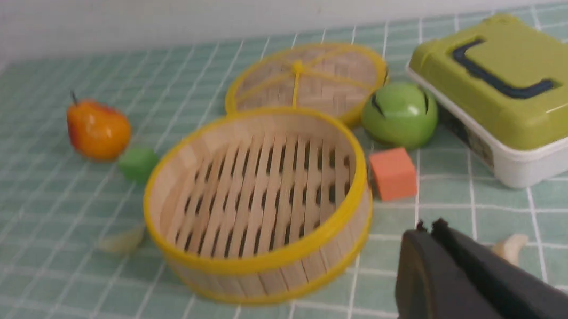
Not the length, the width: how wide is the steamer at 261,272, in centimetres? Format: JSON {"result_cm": 21.0}
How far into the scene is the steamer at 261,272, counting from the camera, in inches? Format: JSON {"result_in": 15.7}
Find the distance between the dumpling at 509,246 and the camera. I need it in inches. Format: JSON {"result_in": 15.3}
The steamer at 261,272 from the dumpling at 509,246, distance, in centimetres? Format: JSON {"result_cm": 19.9}
